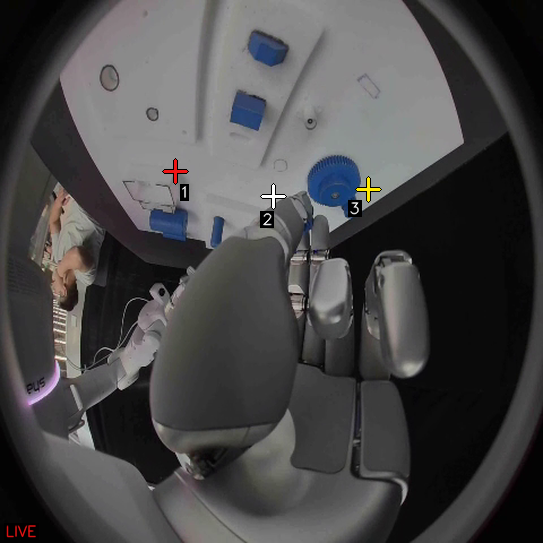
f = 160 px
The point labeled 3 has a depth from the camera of 6.1 inches.
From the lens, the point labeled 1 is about 5.7 inches away.
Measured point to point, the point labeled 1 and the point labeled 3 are 9.2 inches apart.
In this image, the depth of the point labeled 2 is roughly 7.4 inches.
